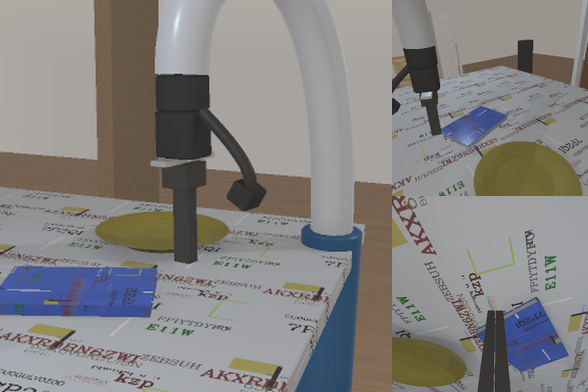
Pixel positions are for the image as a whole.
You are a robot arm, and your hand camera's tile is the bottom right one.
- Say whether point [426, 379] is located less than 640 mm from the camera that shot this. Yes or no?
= Yes.
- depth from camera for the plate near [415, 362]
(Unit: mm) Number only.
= 234
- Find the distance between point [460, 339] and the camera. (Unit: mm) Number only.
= 198
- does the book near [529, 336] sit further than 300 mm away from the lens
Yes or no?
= No.
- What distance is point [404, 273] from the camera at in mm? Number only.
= 136
